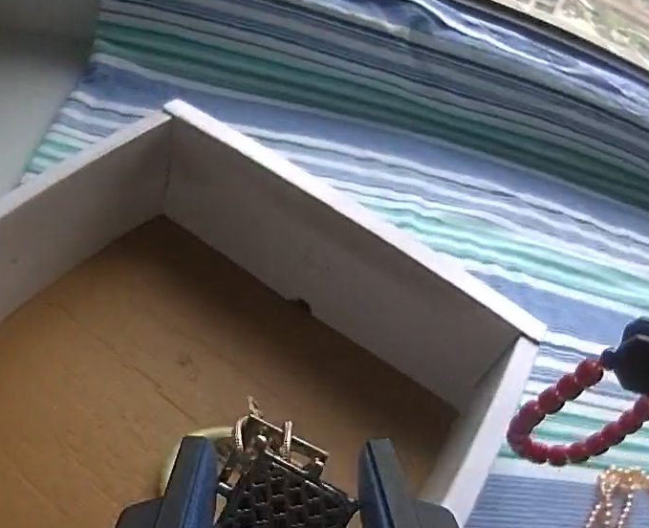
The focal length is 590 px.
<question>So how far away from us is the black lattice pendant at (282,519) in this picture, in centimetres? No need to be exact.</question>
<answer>12cm</answer>
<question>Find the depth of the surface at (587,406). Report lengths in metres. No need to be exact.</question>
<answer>0.47m</answer>
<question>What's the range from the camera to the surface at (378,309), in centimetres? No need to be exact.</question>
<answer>42cm</answer>
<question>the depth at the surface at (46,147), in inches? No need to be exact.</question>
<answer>20in</answer>
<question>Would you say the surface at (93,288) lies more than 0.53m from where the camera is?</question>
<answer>no</answer>
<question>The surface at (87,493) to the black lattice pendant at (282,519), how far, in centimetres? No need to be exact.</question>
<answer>25cm</answer>
